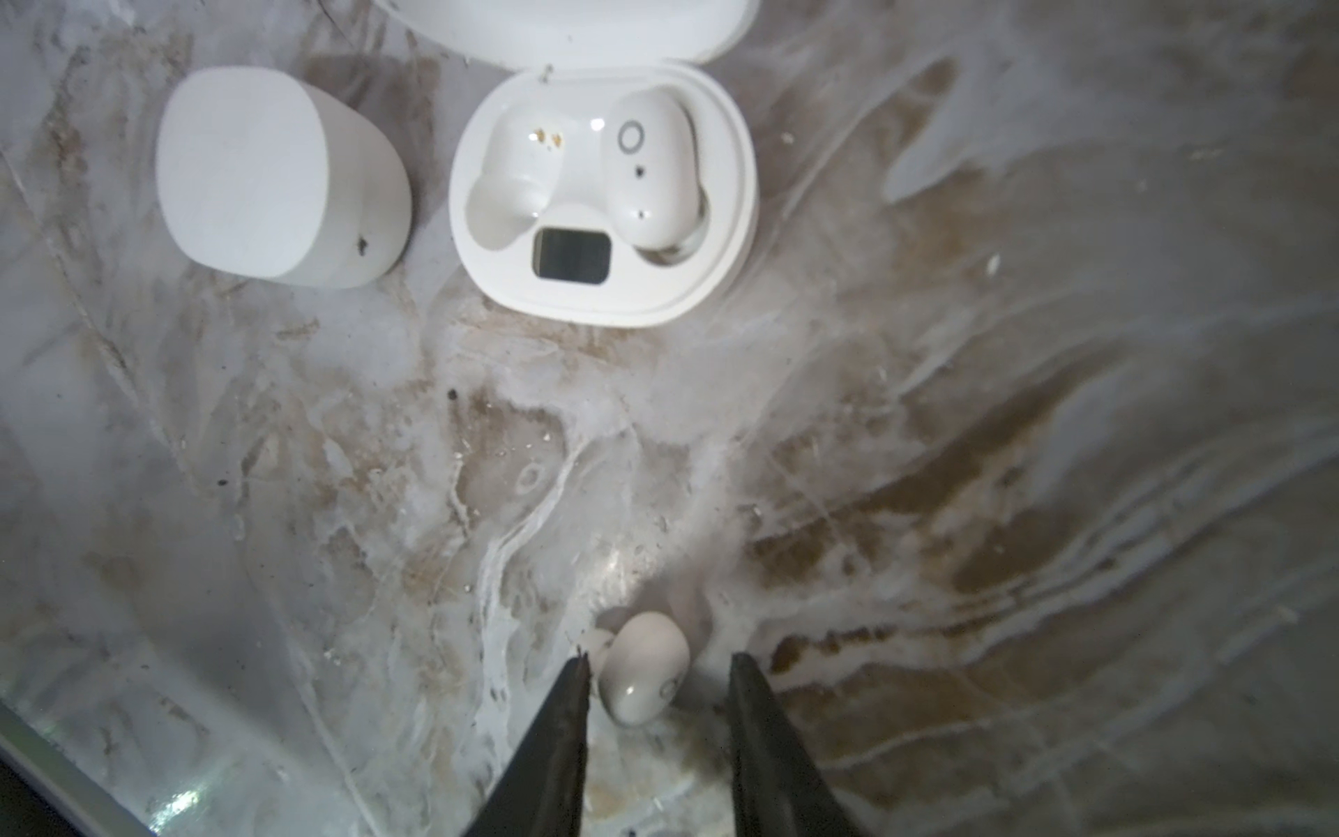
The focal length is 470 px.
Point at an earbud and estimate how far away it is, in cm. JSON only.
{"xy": [648, 155], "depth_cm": 6.9}
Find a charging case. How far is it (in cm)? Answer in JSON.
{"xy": [546, 257], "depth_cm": 8.4}
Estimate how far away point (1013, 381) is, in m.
0.077
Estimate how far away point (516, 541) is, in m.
0.114
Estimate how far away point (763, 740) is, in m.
0.070
